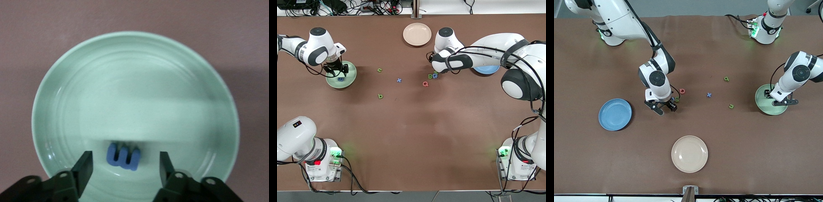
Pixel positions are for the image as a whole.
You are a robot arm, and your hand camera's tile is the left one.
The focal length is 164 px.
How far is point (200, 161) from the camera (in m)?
0.172
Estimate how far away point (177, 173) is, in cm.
11.4
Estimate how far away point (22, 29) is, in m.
0.169
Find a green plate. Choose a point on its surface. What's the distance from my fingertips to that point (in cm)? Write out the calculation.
Where the fingertips would meet: at (125, 164), depth ~ 16.4 cm
Green plate: at (75, 84), depth ~ 16.8 cm
Forward = object depth - fingertip depth = 16.8 - 16.4 = 0.4 cm
Right of the fingertips ~ -5.2 cm
Down from the fingertips ~ -8.1 cm
Straight-line distance = sqrt(forward**2 + right**2 + down**2) = sqrt(0.4**2 + (-5.2)**2 + (-8.1)**2) = 9.6 cm
